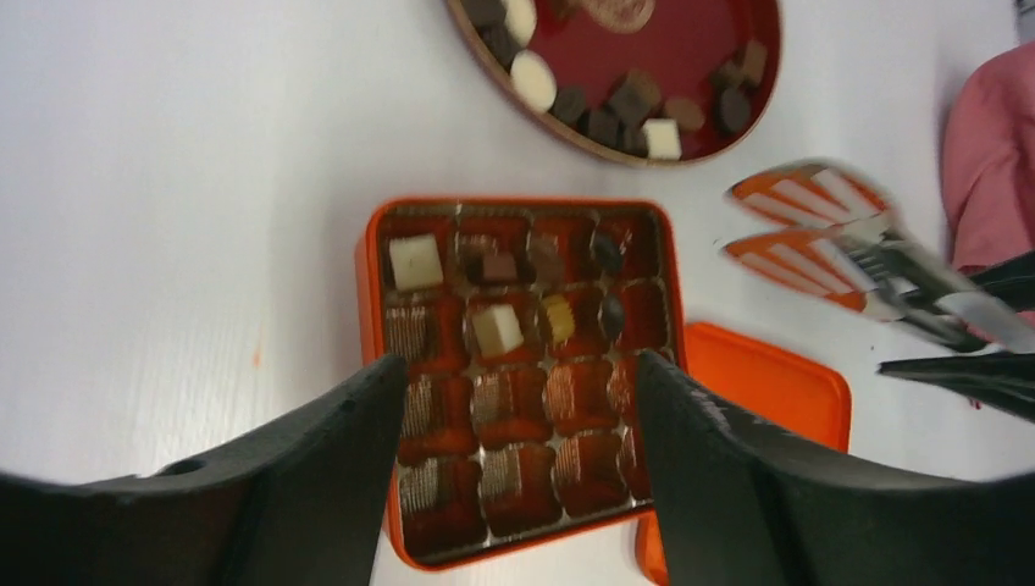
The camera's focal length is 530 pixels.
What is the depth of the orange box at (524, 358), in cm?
27.8
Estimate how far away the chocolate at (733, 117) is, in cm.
42.6
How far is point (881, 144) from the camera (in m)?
0.519
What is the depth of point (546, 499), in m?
0.296
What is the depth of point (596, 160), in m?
0.376
